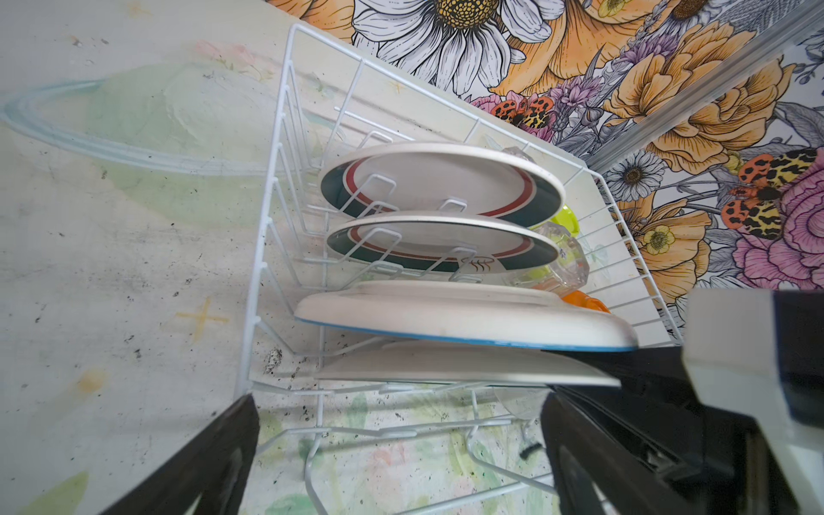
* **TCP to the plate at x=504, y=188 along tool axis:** 0.142 m
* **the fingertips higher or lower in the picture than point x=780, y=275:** lower
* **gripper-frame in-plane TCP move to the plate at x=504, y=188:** 0.077 m to the right, 0.030 m up
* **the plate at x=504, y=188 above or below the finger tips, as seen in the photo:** above
